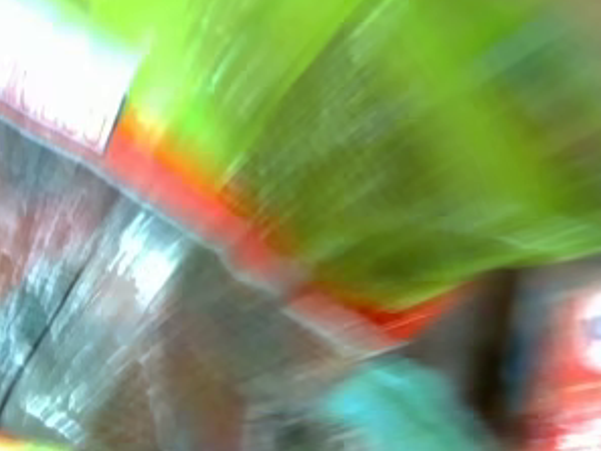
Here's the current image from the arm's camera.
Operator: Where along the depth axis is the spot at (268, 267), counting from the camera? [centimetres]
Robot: 13.7
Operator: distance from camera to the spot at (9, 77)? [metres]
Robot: 0.113
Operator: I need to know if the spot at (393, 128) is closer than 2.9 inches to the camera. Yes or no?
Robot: no
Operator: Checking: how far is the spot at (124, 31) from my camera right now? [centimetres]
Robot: 11.3
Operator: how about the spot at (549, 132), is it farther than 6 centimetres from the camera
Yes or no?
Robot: yes
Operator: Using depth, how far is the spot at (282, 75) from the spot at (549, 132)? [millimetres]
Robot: 58
